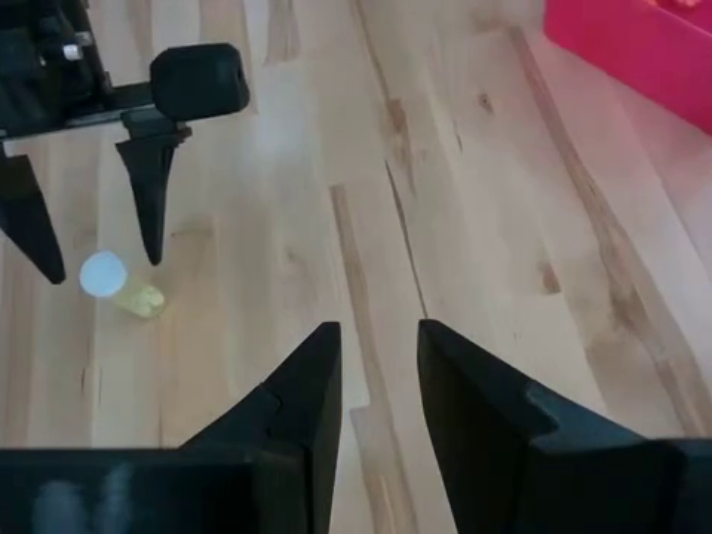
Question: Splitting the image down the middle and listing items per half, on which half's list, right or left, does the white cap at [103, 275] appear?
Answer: left

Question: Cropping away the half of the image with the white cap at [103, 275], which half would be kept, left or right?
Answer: right

